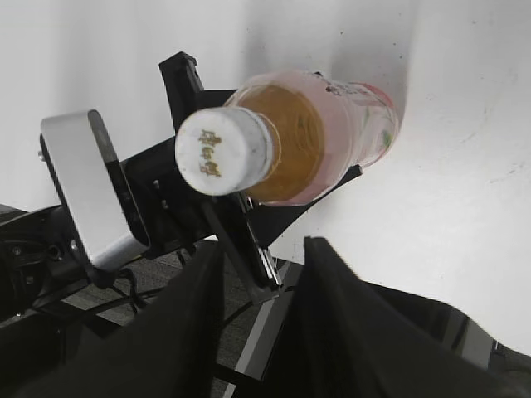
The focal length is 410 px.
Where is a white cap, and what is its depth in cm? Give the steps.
Location: (224, 144)
Opposite edges: (176, 156), (272, 144)
Apparent size = √((272 − 176)² + (156 − 144)²) = 97 px
Real size ≈ 3.1 cm
Distance from the camera = focal length × real size ÷ apparent size = 410 × 3.1 ÷ 97 = 13.1 cm
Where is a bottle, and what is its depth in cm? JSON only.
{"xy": [286, 137], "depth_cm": 14.3}
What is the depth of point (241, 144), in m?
0.120
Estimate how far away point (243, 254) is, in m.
0.236
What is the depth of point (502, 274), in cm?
29.3
